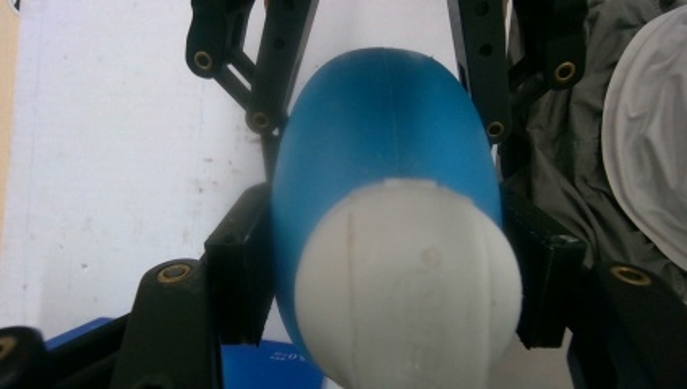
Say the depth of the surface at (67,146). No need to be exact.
37 centimeters from the camera.
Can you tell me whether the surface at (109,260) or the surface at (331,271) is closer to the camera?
The surface at (331,271), I think.
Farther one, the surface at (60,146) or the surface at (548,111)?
Farther: the surface at (548,111)
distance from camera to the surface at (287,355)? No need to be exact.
I'd say 33 centimeters.
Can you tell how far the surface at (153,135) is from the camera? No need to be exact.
Estimated at 36 centimeters.
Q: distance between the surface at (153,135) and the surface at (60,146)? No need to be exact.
They're about 10 centimeters apart.
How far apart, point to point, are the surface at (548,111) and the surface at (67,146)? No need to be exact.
About 57 centimeters, straight-line.
